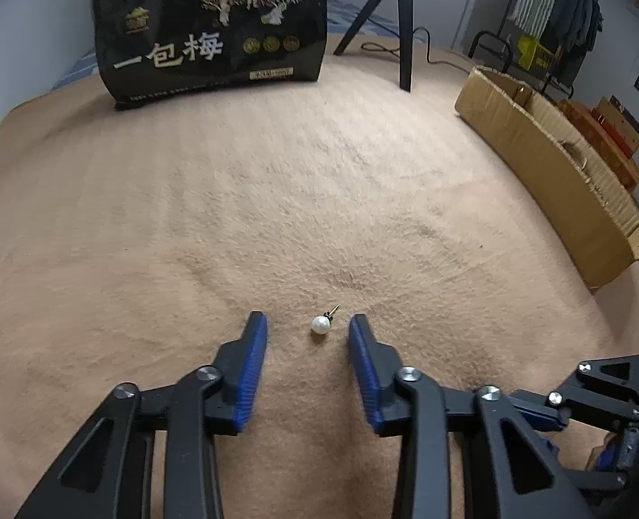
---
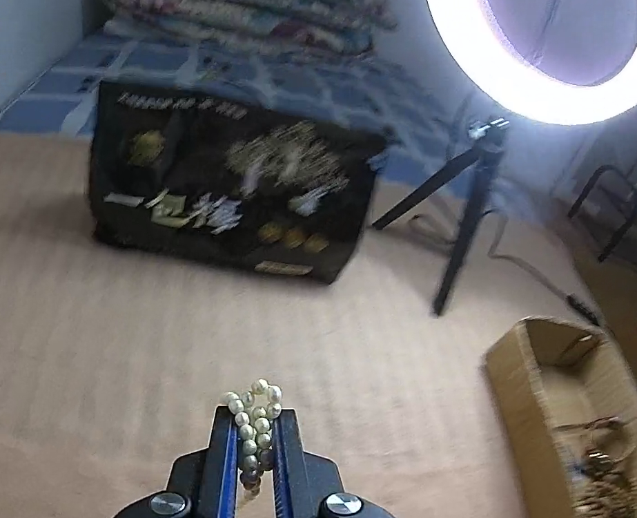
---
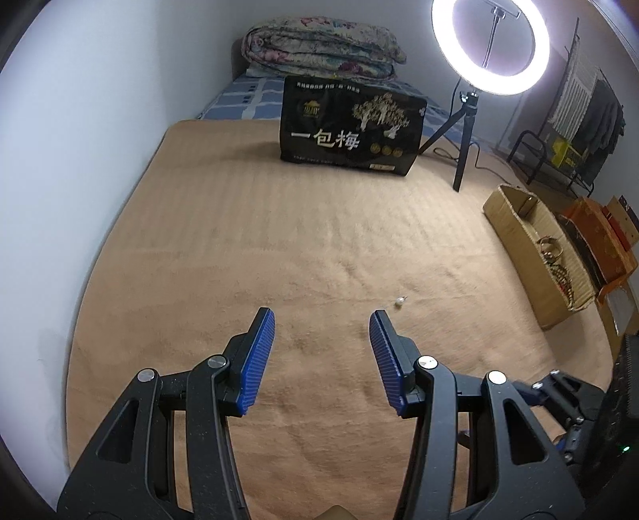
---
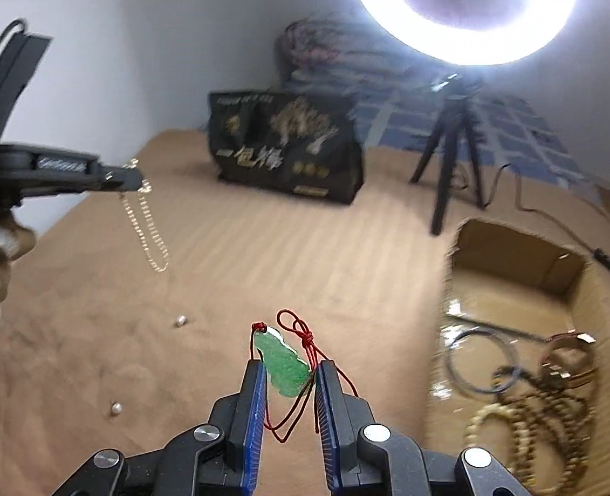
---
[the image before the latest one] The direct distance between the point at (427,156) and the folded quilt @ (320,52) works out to 753 mm.
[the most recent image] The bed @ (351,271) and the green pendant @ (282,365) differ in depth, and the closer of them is the green pendant.
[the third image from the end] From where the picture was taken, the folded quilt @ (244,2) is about 893 mm away.
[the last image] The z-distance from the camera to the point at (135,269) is 374 mm.
